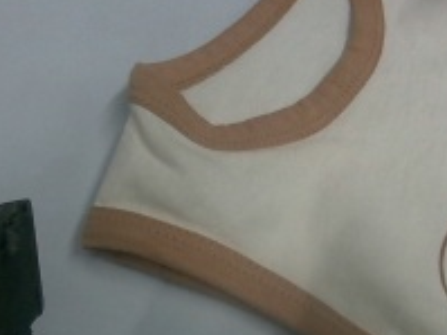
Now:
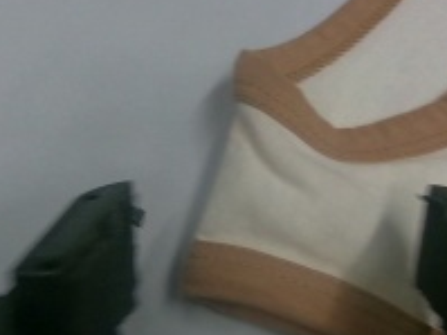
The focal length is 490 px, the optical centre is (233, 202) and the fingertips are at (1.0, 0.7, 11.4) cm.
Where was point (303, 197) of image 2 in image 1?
[176, 174]
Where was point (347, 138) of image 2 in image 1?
[220, 132]
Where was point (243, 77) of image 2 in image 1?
[136, 84]
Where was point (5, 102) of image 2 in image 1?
out of view
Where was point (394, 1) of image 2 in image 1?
[268, 26]
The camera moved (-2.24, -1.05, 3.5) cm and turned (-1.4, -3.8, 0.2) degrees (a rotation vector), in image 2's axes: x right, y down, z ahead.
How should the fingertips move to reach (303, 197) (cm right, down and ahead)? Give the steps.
In image 1: (176, 174)
Lens distortion: small
Without the rotation = (176, 174) rotated by (1.4, 3.8, -0.2) degrees = (209, 162)
Shift in x = 209 - 303 = -94 px
Pixels from centre = 209 - 233 = -24 px
Depth = (focal length * move right - pixels from centre * move ahead) / shift = (490 * (-2.24) - (-24) * 3.5) / (-94) = (-1097.6 - (-84)) / (-94) = -1013.6 / (-94) = 10.8 cm
Right of the camera = (x - centre x) * depth / focal length = (303 - 233) * 10.8 / 490 = 1.5 cm
Down from the camera = (y - centre y) * depth / focal length = (197 - 202) * 10.8 / 490 = -0.1 cm
From the fingertips = (right, down, depth) - fingertips = (1.5, -0.1, 10.8) - (1.0, 0.7, 11.4) = (0.5, -0.8, -0.6) cm
Between the fingers? yes
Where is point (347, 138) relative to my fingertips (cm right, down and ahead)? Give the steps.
In image 1: (220, 132)
Lens distortion: small
Without the rotation = (220, 132) rotated by (1.4, 3.8, -0.2) degrees = (252, 120)
Shift in x = 252 - 347 = -95 px
Pixels from centre = 252 - 233 = 19 px
Depth = (focal length * move right - pixels from centre * move ahead) / shift = (490 * (-2.24) - 19 * 3.5) / (-95) = (-1097.6 - 66.5) / (-95) = -1164.1 / (-95) = 12.3 cm
Right of the camera = (x - centre x) * depth / focal length = (347 - 233) * 12.3 / 490 = 2.9 cm
Down from the camera = (y - centre y) * depth / focal length = (138 - 202) * 12.3 / 490 = -1.6 cm
From the fingertips = (right, down, depth) - fingertips = (2.9, -1.6, 12.3) - (1.0, 0.7, 11.4) = (1.9, -2.3, 0.9) cm
Between the fingers? no
